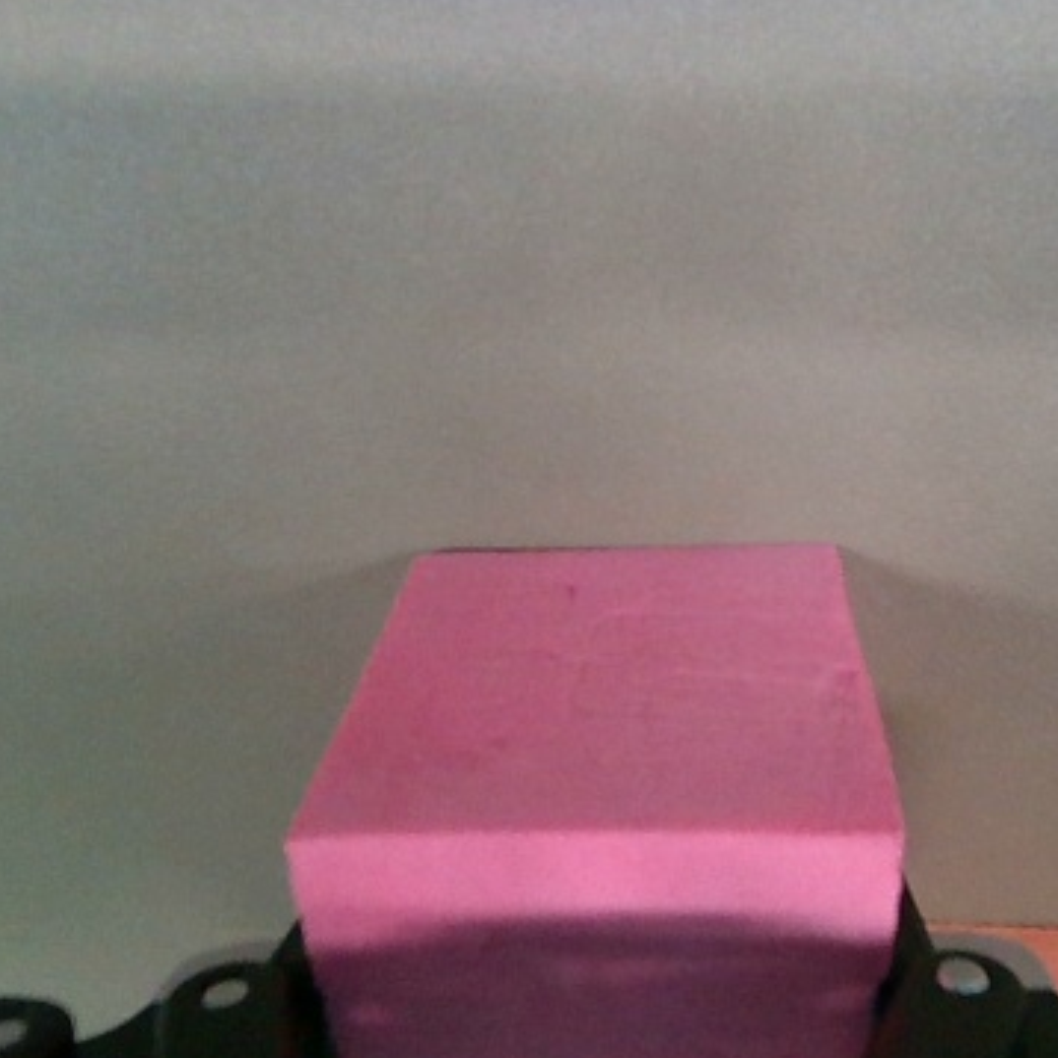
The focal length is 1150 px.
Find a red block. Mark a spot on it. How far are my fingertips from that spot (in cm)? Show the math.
Where the fingertips would meet: pixel (623, 861), depth ~ 16.4 cm
Red block: pixel (595, 846), depth ~ 10.7 cm
Forward = object depth - fingertip depth = 10.7 - 16.4 = -5.7 cm
Right of the fingertips ~ 0.1 cm
Down from the fingertips ~ -2.2 cm
Straight-line distance = sqrt(forward**2 + right**2 + down**2) = sqrt((-5.7)**2 + 0.1**2 + (-2.2)**2) = 6.1 cm
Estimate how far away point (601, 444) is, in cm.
15.8
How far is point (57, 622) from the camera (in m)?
0.175
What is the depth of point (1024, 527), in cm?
16.0
